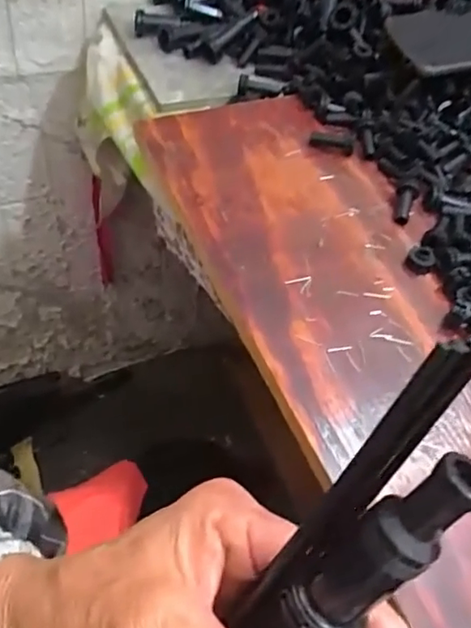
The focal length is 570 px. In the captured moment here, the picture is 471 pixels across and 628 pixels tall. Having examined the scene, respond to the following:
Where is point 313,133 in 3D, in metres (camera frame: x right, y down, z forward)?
(0.068, -0.158, 0.499)

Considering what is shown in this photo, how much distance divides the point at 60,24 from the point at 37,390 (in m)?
0.780

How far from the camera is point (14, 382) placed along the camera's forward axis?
3.736 ft

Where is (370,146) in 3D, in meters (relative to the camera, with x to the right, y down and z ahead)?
(0.114, -0.142, 0.486)

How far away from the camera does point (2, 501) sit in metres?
0.244

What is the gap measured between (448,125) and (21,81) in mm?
474

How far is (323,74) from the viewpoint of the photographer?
52.5 centimetres

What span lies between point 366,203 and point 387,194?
0.072ft

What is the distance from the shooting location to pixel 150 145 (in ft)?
1.554

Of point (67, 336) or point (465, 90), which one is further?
point (67, 336)

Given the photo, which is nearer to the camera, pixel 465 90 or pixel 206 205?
pixel 206 205

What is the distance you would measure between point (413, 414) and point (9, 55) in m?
0.659

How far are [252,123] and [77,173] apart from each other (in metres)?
0.386

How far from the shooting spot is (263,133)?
49.1cm

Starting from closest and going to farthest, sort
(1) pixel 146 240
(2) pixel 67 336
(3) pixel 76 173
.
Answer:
(3) pixel 76 173, (1) pixel 146 240, (2) pixel 67 336

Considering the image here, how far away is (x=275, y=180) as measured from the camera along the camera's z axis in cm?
45.7

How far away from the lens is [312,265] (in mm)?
404

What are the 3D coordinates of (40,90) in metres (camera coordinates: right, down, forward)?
(-0.234, -0.268, 0.680)

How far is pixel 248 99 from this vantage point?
53.8 centimetres

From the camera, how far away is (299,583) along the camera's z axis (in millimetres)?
154

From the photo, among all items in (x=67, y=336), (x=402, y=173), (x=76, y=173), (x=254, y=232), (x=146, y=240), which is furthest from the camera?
(x=67, y=336)

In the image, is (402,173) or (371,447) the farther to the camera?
(402,173)

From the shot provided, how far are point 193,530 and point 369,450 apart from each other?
0.078 meters
